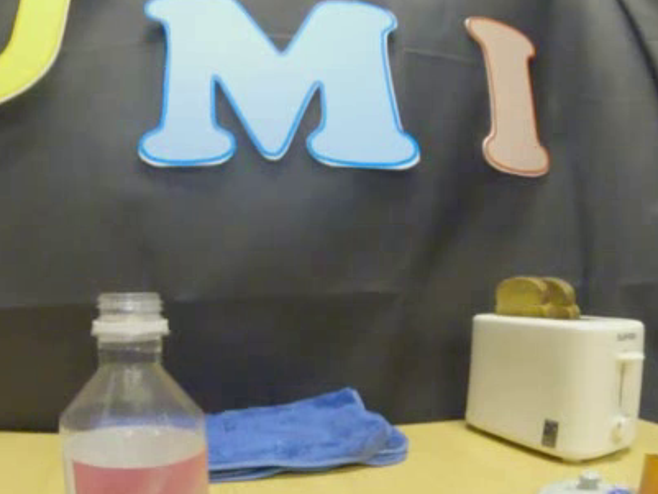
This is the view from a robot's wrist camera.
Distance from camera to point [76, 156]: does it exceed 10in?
Yes

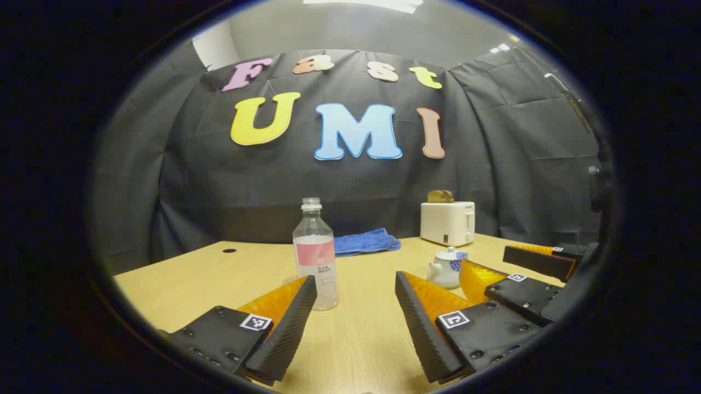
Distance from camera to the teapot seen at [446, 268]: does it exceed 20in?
No

